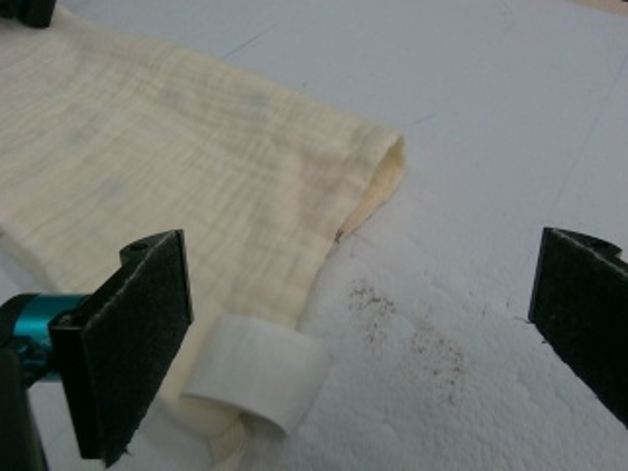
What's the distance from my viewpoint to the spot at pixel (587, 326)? roughly 3.2 inches
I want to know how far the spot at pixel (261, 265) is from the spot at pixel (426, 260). roughly 2.6 inches
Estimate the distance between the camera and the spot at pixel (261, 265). roughly 6.7 inches
